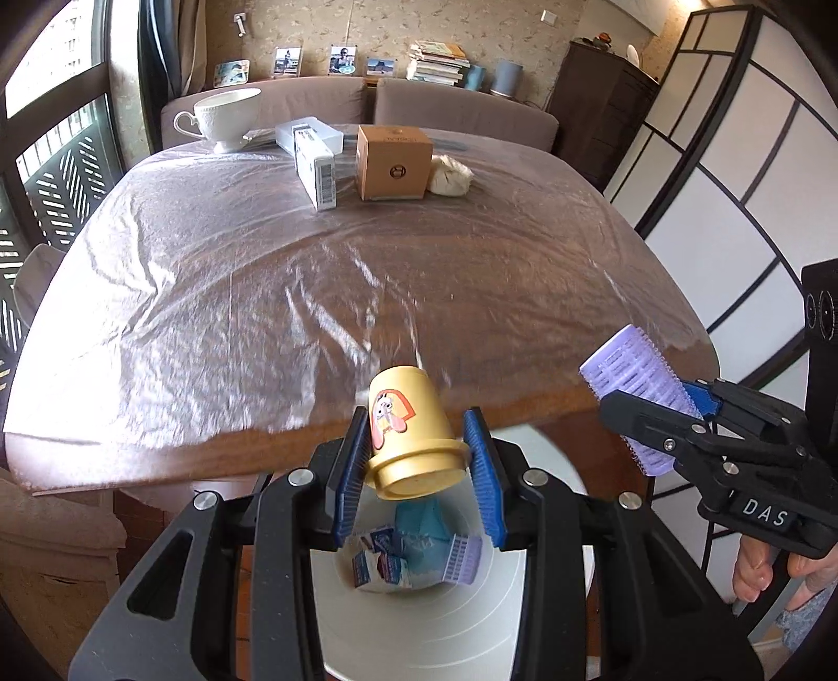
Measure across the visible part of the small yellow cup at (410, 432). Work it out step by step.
Physical span ≈ 2.8 cm
Edge pixels: (369, 432), (454, 434)
Apparent span = √((454 - 369)² + (434 - 432)²) = 85 px
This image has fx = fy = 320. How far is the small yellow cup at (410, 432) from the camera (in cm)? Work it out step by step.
Depth = focal length · physical span / apparent span = 320 · 2.8 / 85 = 10.5 cm
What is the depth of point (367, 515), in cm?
37.3
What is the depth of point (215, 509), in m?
0.063
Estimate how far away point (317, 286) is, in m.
0.192
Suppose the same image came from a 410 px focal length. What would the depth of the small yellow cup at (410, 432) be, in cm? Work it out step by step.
Depth = focal length · physical span / apparent span = 410 · 2.8 / 85 = 13.5 cm
